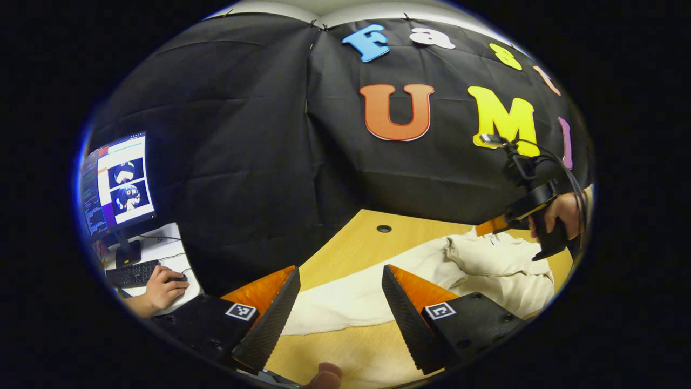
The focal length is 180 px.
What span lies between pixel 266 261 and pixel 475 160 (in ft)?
3.56

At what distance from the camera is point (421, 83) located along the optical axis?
51.4cm

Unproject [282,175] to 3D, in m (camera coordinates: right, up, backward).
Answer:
(-0.282, 0.115, -0.750)

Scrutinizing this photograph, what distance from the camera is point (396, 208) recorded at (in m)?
0.73

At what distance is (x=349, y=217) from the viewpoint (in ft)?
2.85

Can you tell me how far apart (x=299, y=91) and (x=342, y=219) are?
0.78 m

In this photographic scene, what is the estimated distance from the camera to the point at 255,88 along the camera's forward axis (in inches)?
20.73

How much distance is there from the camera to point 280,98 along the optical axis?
626mm

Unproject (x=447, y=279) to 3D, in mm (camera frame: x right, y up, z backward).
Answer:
(233, -208, -297)

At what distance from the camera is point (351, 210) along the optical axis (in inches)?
33.52

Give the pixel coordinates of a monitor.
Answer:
(116, 180)

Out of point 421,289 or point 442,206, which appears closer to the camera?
point 421,289

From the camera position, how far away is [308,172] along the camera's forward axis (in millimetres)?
834

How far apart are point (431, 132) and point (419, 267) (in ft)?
1.80

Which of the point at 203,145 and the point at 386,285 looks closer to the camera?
the point at 386,285

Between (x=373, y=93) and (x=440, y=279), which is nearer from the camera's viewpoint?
(x=440, y=279)

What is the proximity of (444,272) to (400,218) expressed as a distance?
1.225ft

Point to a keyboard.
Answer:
[132, 273]

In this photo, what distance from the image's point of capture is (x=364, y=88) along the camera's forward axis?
0.63 meters
